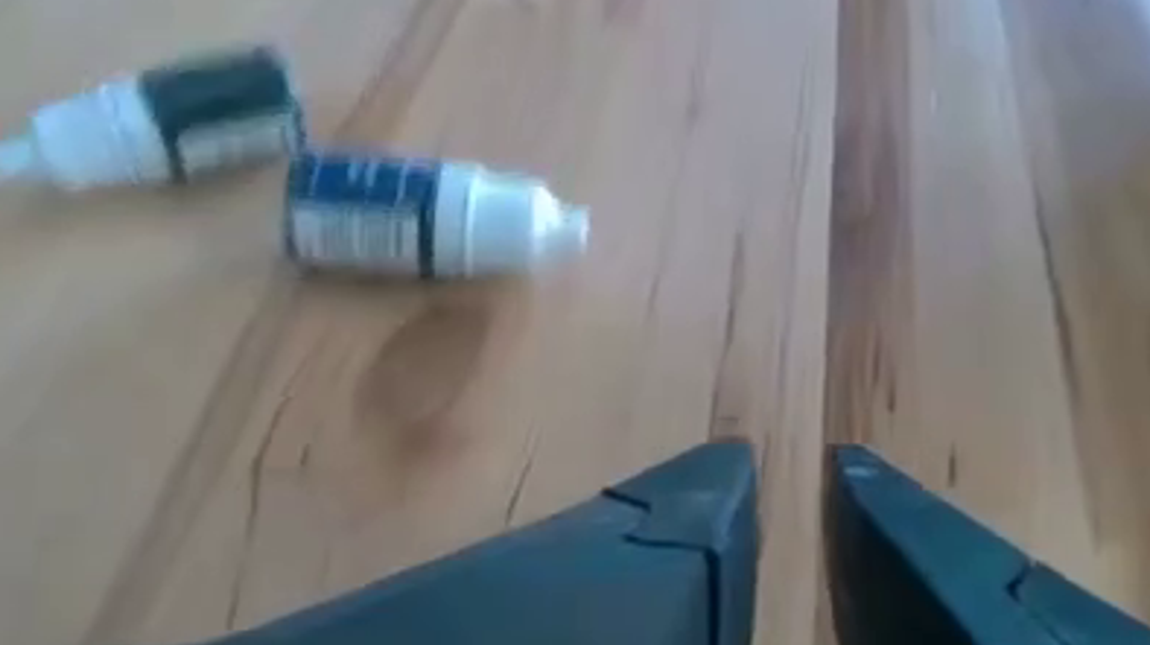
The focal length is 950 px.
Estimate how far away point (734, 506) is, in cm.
8.7
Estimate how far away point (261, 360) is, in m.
0.151
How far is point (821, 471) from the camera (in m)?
0.153
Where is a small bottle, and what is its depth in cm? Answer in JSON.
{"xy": [188, 121], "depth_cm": 16.3}
